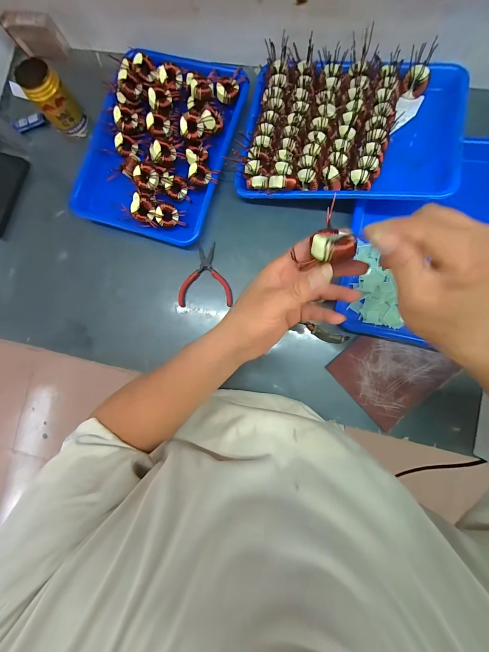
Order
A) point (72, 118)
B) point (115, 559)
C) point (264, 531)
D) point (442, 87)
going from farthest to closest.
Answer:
point (72, 118) > point (442, 87) > point (264, 531) > point (115, 559)

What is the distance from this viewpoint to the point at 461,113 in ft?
1.242

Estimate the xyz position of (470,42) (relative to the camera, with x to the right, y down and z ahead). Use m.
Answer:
(0.329, -0.412, 0.365)

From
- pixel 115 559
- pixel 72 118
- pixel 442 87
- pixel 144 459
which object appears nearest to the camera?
pixel 115 559

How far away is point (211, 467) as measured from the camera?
28.3 centimetres

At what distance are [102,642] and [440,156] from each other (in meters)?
0.626

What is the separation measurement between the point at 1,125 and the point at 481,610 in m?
0.904

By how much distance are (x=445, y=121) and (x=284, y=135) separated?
24.6 centimetres

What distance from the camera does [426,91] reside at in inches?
16.00

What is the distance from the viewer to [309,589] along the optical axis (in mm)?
176

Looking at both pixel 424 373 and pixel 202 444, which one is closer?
pixel 202 444

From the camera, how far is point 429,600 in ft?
0.617

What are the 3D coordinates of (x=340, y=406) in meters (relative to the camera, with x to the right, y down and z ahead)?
(0.159, 0.132, 0.415)

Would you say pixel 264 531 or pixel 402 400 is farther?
pixel 402 400

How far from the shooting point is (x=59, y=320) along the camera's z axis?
19.52 inches

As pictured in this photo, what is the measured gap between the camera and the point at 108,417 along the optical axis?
309mm

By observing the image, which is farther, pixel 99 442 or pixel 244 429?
pixel 244 429

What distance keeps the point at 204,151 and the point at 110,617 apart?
0.573 metres

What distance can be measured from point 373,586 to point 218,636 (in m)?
0.121

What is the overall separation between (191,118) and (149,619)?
23.33 inches

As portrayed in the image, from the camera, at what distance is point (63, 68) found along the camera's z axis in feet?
1.791

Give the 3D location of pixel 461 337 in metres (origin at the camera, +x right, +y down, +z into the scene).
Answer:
(0.176, 0.009, 0.204)

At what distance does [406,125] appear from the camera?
1.337 feet
